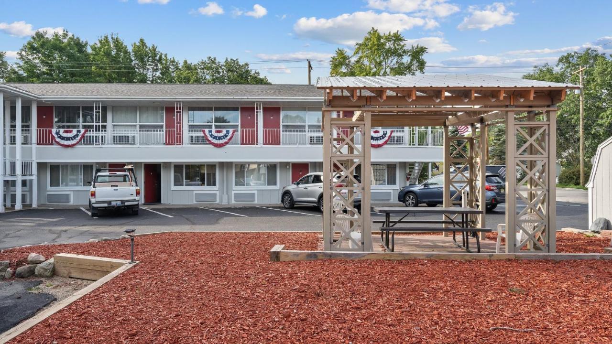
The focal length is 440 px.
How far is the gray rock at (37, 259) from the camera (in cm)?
786.3
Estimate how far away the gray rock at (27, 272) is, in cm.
751.2
